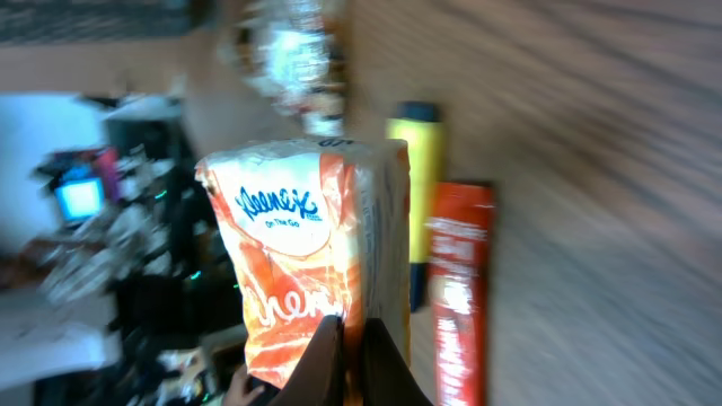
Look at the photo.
shallower of the spot at <716, 170> and the spot at <240, 139> = the spot at <716, 170>
Euclidean distance the spot at <716, 170> to the spot at <240, 139> = 18.0 inches
the spot at <470, 64> distance from the spot at <477, 126> = 1.1 inches
